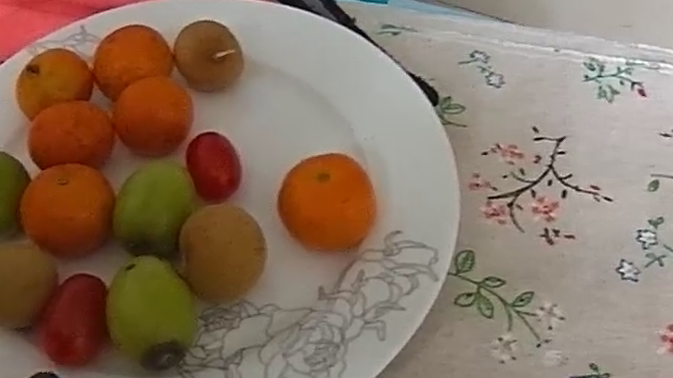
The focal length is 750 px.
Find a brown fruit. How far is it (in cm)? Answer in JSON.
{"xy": [208, 55], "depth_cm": 28.1}
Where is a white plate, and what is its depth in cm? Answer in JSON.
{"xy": [274, 357], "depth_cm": 22.3}
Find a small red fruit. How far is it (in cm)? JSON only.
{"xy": [74, 317], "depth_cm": 21.9}
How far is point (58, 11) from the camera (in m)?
0.322
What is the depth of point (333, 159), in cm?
24.5
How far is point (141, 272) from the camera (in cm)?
22.1
